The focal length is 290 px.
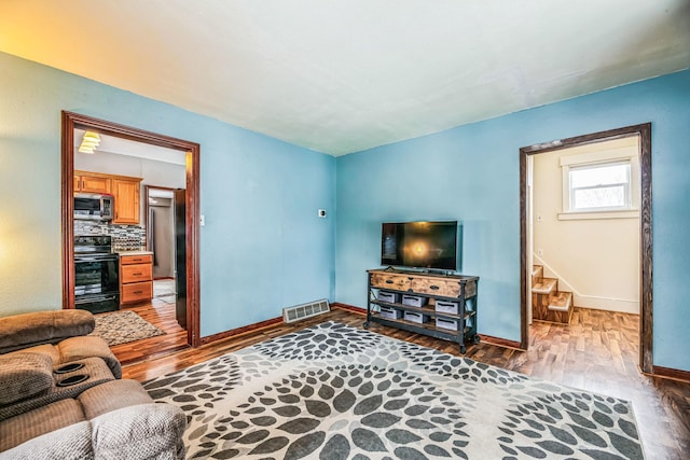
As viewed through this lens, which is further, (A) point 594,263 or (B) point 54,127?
(A) point 594,263

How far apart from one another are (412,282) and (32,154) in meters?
3.76

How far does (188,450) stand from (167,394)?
77 centimetres

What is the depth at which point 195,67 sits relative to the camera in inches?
93.7

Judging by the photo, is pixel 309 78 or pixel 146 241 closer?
pixel 309 78

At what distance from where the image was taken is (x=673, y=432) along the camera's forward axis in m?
1.85

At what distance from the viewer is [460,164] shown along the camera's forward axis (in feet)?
12.1

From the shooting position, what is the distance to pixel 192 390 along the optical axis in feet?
7.67

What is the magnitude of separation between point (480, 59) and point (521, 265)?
2.14m

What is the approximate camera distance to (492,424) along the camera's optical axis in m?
1.92

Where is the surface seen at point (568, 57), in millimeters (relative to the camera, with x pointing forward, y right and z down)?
(2258, 1716, -1323)

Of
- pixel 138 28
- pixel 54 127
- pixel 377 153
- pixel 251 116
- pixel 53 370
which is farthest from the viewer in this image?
pixel 377 153

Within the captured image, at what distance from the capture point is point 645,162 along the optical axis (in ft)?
8.57

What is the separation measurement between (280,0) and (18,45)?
203 centimetres

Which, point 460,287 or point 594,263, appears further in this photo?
point 594,263

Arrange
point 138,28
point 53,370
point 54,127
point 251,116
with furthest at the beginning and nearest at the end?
point 251,116 > point 54,127 > point 138,28 > point 53,370

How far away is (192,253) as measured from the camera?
130 inches

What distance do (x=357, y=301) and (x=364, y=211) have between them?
145cm

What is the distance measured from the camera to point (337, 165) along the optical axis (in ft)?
16.7

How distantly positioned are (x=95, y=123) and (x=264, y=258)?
7.39 ft

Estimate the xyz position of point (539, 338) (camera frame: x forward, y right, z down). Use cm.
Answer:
(356, 236, 132)

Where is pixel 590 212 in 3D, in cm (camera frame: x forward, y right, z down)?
(486, 405, -28)

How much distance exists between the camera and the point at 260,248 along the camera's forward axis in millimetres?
3996
